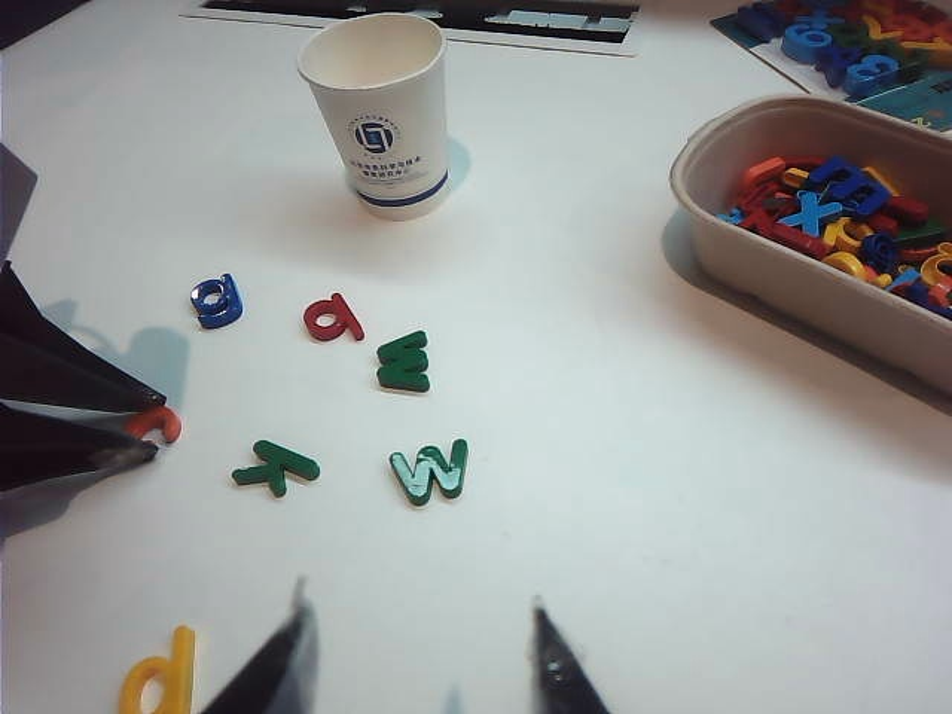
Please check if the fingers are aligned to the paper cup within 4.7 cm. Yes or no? no
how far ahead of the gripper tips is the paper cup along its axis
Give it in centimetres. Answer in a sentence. Measured along the approach axis, the fingertips are short of the paper cup by 32.9 cm.
